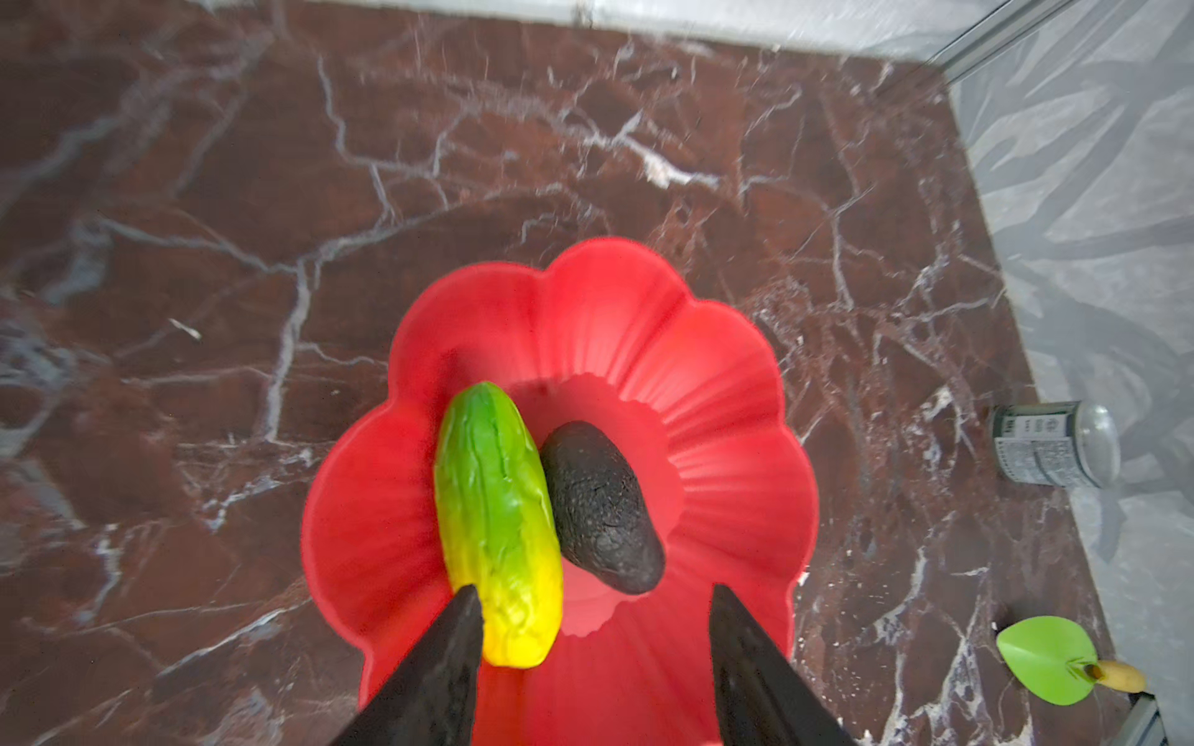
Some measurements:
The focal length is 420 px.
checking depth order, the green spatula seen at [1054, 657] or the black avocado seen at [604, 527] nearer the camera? black avocado
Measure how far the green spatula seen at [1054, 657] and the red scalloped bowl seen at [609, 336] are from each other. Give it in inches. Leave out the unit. 19.9
